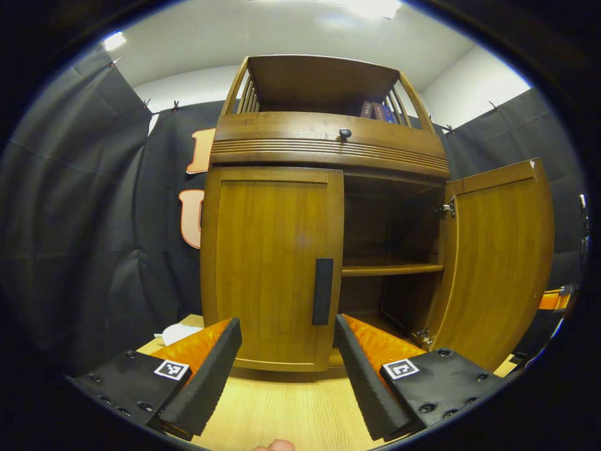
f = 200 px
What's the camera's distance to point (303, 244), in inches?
Maybe 15 in.

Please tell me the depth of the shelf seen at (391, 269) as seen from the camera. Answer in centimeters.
Looks like 39 cm.

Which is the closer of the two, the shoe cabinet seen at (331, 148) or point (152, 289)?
I'd say the shoe cabinet seen at (331, 148).

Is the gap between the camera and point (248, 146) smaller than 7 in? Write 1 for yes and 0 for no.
0

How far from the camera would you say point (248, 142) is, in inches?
Maybe 15 in.

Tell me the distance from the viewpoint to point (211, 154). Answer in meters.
Approximately 0.37 m.

